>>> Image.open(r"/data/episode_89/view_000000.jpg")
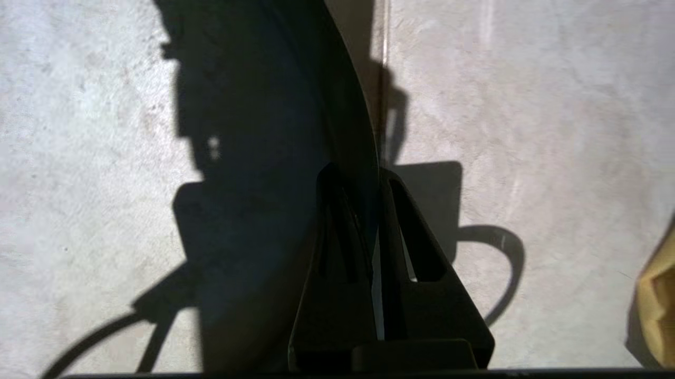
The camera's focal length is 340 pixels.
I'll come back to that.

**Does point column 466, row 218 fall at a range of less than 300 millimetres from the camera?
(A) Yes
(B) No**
A

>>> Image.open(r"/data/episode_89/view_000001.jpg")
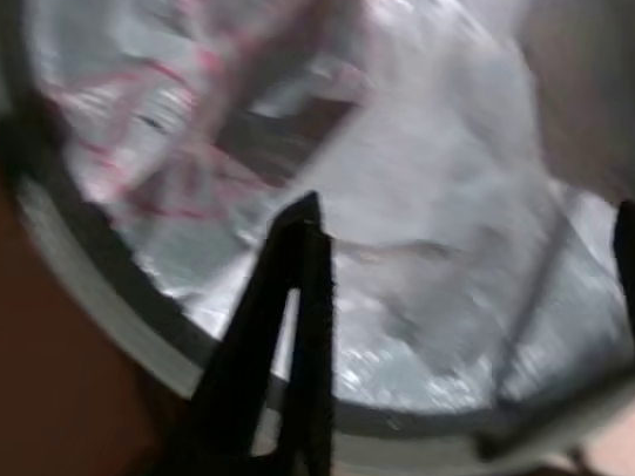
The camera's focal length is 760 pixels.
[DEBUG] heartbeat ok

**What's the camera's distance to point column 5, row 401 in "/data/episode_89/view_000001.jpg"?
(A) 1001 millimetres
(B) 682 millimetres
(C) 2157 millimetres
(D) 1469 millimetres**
B

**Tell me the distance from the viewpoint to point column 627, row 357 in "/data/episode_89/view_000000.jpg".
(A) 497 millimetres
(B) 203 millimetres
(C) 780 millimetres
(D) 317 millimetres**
B

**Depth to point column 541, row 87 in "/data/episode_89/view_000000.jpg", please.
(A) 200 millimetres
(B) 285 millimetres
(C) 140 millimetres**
C

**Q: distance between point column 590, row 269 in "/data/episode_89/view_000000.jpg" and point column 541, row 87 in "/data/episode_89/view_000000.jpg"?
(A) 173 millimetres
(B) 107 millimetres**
B

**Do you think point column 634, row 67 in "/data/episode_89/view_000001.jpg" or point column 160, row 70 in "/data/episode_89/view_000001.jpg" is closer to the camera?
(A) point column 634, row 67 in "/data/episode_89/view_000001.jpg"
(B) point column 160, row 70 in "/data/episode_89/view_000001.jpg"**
A

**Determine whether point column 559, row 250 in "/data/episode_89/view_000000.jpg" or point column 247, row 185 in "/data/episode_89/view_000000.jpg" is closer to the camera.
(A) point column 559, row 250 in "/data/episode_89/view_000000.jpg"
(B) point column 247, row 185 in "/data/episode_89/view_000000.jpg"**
B

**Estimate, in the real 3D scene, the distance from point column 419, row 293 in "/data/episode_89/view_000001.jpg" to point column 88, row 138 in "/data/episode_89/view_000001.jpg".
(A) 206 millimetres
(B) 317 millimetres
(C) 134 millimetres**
C

